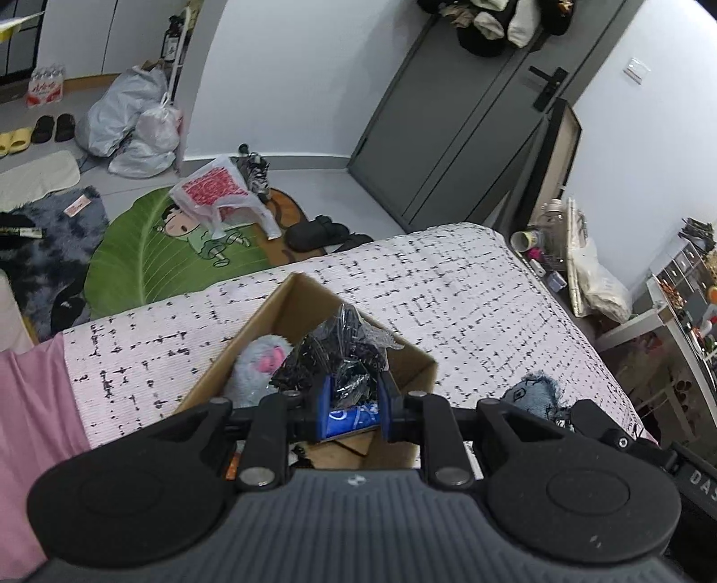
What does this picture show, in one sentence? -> It shows a black gripper over an open cardboard box in a cluttered room with a grey door.
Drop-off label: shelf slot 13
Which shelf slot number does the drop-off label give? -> The label gives shelf slot 13.
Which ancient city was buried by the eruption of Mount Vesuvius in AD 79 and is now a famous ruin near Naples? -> Pompeii
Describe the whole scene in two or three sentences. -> A black gripper reaches over an open cardboard box that holds a fluffy grey item and other things, on a surface covered with a white cloth with black marks. Beyond it, a green leaf-shaped mat with a cartoon figure, shoes and plastic bags lie on the floor. A grey door with hats hanging on it and a cluttered white rack stand in the background.
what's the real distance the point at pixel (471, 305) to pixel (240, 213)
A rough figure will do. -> A string stretched from the point at pixel (471, 305) to pixel (240, 213) would measure 81 centimeters.
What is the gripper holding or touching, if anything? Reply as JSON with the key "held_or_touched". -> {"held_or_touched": "crumpled black plastic bag"}
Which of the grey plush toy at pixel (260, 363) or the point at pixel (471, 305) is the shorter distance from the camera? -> Of the grey plush toy at pixel (260, 363) and the point at pixel (471, 305), the camera is closer to the grey plush toy.
